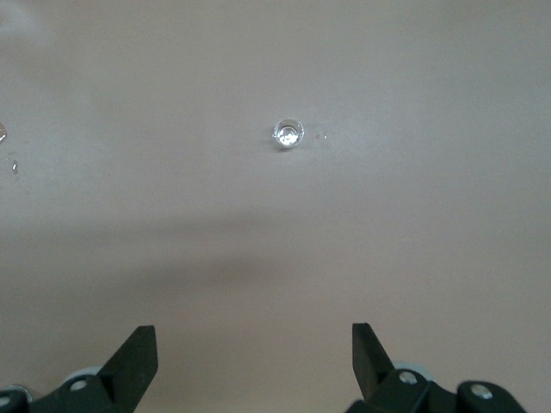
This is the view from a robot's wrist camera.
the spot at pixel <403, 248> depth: 24.3 inches
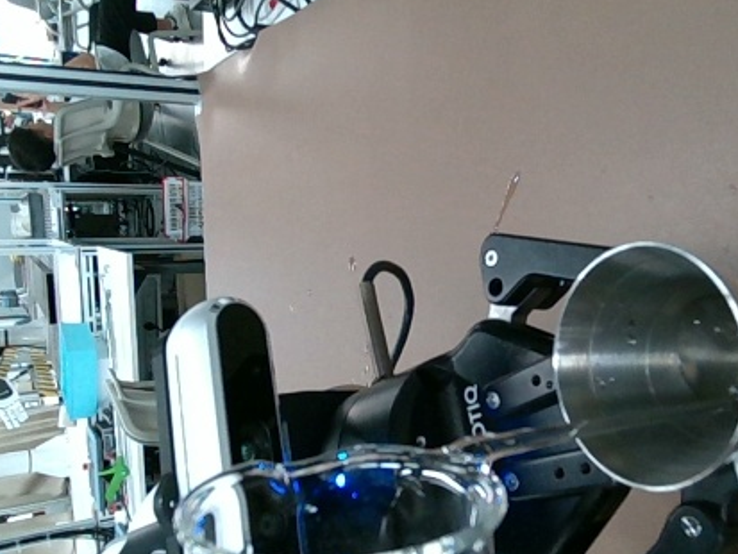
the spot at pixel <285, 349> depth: 40.3 inches
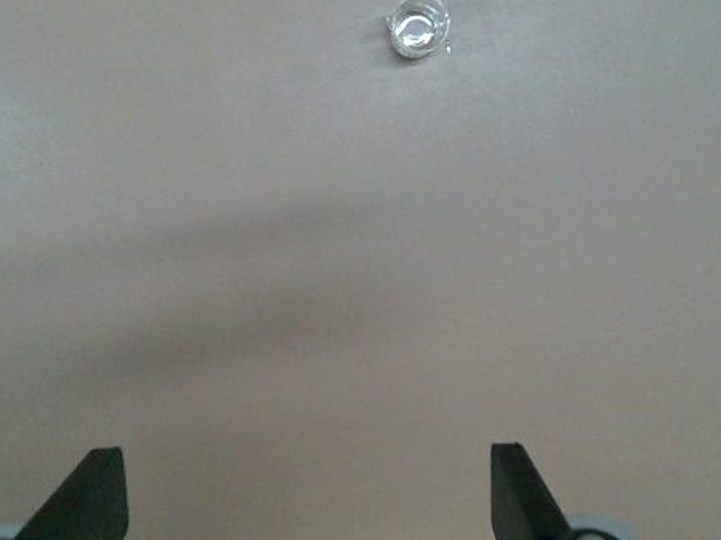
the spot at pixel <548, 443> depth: 25.1 inches
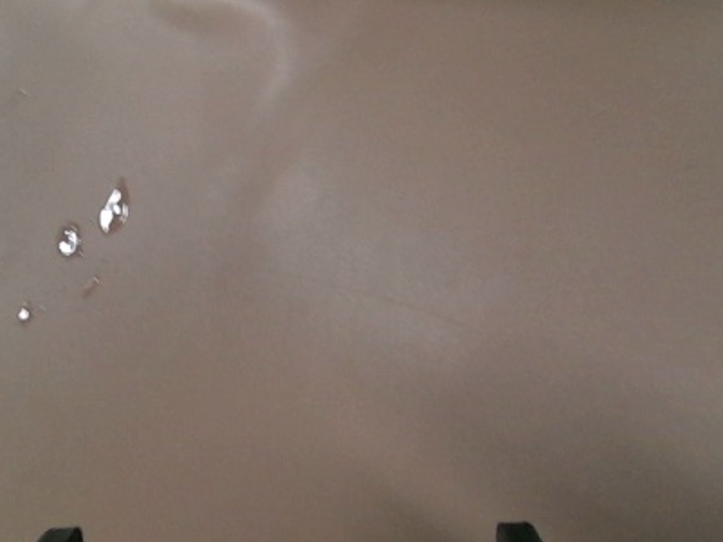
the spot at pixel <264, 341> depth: 18.5 inches
